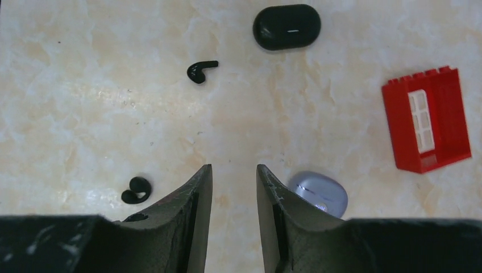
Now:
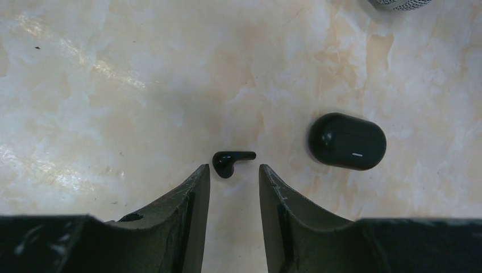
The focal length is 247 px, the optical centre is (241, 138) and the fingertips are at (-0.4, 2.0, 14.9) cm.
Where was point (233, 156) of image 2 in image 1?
[199, 65]
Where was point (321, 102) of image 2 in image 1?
[255, 5]
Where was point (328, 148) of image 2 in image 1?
[271, 38]
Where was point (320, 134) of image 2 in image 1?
[259, 30]
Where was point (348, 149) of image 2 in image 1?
[284, 29]
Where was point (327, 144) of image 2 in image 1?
[268, 36]
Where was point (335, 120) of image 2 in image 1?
[265, 14]
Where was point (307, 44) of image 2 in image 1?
out of view
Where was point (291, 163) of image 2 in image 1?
[251, 61]
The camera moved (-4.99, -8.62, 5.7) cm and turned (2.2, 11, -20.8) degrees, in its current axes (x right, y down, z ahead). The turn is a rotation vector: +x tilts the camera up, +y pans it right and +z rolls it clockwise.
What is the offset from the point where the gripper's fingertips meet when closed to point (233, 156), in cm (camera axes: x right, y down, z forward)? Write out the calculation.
Same point in image 1: (199, 65)
Lens distortion: small
With the camera's turn undone = (199, 65) rotated by (-2.2, -11, 20.8) degrees = (178, 53)
Shift in y = 53 - 156 = -103 px
Pixels from centre = 53 - 138 = -85 px
Depth = (focal length × move down - pixels from centre × move ahead) / shift = (247 × (-8.62) - (-85) × 5.7) / (-103) = (-2129.14 - (-484.5)) / (-103) = -1644.64 / (-103) = 16.0 cm
Right of the camera = (x - centre x) × depth / focal length = (233 - 241) × 16.0 / 247 = -0.5 cm
Down from the camera = (y - centre y) × depth / focal length = (156 - 138) × 16.0 / 247 = 1.2 cm
From the fingertips = (right, down, depth) - fingertips = (-0.5, 1.2, 16.0) - (-0.4, 2.0, 14.9) = (-0.1, -0.8, 1.1) cm
Between the fingers? maybe
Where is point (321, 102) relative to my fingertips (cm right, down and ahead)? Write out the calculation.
Same point in image 1: (255, 5)
Lens distortion: small
With the camera's turn undone = (255, 5) rotated by (-2.2, -11, 20.8) degrees = (252, 23)
Shift in y = 23 - 102 = -79 px
Pixels from centre = 23 - 138 = -115 px
Depth = (focal length × move down - pixels from centre × move ahead) / shift = (247 × (-8.62) - (-115) × 5.7) / (-79) = (-2129.14 - (-655.5)) / (-79) = -1473.64 / (-79) = 18.7 cm
Right of the camera = (x - centre x) × depth / focal length = (321 - 241) × 18.7 / 247 = 6.1 cm
Down from the camera = (y - centre y) × depth / focal length = (102 - 138) × 18.7 / 247 = -2.7 cm
From the fingertips = (right, down, depth) - fingertips = (6.1, -2.7, 18.7) - (-0.4, 2.0, 14.9) = (6.5, -4.7, 3.8) cm
Between the fingers? no
